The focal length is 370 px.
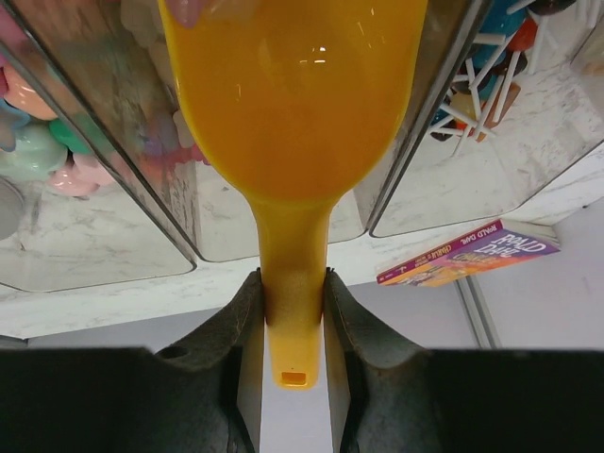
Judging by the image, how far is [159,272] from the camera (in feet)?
1.16

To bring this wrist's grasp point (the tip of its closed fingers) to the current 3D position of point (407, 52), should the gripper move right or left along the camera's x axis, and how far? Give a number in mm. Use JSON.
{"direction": "right", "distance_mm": 26}

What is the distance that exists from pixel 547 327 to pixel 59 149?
579 millimetres

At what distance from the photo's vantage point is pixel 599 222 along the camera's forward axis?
40.4 centimetres

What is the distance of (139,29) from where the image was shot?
105mm

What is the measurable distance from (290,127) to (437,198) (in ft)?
0.82

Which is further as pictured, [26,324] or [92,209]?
[26,324]

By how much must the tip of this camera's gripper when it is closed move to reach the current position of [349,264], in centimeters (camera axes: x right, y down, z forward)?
(6.2, 2.5, 30.5)

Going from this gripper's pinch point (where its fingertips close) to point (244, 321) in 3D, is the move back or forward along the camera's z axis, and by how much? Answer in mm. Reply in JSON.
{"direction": "back", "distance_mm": 58}

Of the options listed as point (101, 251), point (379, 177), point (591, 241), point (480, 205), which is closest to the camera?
point (379, 177)

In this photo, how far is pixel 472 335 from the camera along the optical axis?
621mm

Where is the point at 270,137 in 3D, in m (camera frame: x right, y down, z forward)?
(-0.008, -0.023, 0.093)

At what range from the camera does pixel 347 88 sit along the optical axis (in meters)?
0.09

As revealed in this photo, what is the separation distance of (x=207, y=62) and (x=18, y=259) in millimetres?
271

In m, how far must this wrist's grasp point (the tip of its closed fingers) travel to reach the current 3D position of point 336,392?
0.06

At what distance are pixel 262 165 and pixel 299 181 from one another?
1.1 cm

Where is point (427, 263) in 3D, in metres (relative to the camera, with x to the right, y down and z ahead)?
(0.163, 0.047, 0.475)

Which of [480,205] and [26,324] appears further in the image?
[26,324]

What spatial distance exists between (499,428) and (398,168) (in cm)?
9.9

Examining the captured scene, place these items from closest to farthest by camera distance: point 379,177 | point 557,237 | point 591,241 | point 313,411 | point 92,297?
point 379,177 → point 92,297 → point 591,241 → point 557,237 → point 313,411

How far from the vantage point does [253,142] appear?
9.3cm

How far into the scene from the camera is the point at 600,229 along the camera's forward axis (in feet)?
1.33

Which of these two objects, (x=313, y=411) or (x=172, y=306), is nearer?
(x=172, y=306)

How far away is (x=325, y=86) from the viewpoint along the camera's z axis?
0.09 metres

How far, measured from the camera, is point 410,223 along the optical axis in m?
0.36

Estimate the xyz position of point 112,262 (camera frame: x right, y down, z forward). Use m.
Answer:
(-0.158, 0.030, 0.309)

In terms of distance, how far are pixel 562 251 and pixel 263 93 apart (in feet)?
1.65
